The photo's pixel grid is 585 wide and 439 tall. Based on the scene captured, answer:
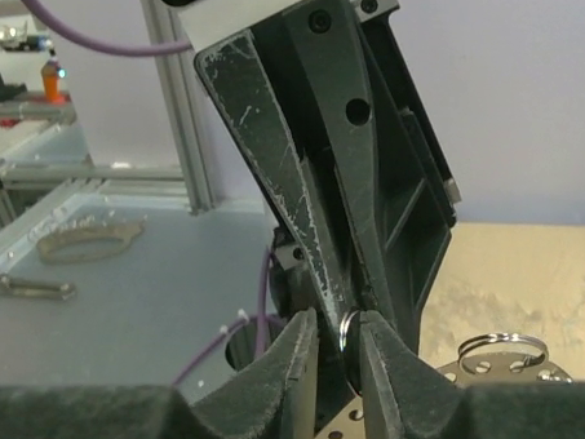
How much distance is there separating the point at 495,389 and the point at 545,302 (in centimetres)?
62.6

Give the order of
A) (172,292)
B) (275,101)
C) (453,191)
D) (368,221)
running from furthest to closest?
(172,292), (453,191), (275,101), (368,221)

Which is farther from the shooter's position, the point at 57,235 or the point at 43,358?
the point at 57,235

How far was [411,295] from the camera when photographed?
0.180 metres

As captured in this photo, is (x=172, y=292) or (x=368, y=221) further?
(x=172, y=292)

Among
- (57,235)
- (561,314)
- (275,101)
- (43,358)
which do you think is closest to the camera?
(275,101)

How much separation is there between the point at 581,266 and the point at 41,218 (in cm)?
77.3

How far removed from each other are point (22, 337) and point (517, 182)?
24.79 inches

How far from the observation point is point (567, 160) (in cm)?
68.3

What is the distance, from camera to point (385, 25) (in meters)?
0.199

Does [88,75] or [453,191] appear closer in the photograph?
[453,191]

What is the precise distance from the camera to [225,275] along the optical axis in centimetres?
71.5

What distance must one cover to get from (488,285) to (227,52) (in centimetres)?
52.7

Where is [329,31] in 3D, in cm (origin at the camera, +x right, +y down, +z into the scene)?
(1.2, -6.1, 17.9)

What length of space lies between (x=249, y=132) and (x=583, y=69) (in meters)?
0.581

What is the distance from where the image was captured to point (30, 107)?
150.8 cm

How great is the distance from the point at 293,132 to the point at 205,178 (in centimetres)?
67.0

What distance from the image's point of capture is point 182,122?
797 mm

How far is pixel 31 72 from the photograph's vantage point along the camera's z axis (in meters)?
1.574

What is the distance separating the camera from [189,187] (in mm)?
847

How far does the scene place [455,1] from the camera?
0.623m

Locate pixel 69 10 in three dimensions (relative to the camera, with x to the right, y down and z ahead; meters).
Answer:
(-0.326, -0.307, 0.842)

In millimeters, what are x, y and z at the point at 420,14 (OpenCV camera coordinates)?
(152, -242, 643)
